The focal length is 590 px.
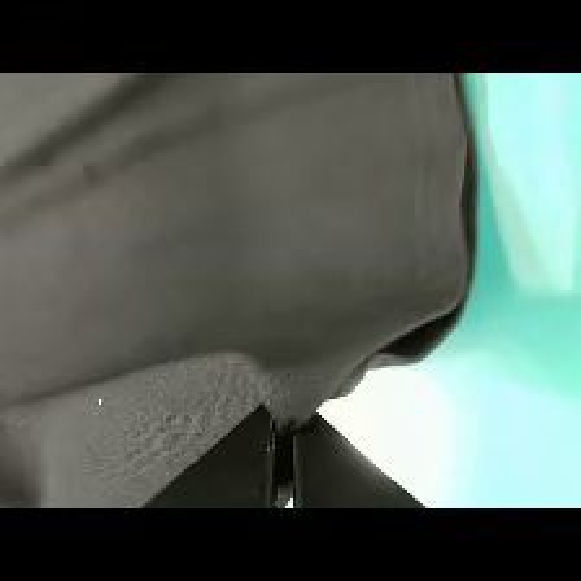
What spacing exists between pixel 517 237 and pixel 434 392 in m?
0.071

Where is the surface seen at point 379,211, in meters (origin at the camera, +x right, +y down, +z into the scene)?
(0.052, -0.046, 0.242)

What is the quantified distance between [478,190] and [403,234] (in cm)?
3.2

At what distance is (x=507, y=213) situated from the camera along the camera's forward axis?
227mm

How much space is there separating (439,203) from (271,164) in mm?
72

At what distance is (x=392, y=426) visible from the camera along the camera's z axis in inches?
10.38

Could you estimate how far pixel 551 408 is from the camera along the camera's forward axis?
0.231m

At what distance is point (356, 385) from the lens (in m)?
0.270

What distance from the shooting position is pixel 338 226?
9.84 inches

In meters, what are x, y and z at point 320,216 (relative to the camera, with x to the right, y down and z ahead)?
(0.029, -0.045, 0.252)

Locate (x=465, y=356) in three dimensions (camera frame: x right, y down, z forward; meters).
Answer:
(0.087, 0.014, 0.243)

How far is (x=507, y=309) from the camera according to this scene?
232 mm

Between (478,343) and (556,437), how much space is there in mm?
46

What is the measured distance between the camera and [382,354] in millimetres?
255

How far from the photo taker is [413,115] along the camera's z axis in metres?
0.229

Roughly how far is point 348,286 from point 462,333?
0.164ft

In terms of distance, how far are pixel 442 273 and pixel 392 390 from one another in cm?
5.6

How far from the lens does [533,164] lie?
22.0 cm
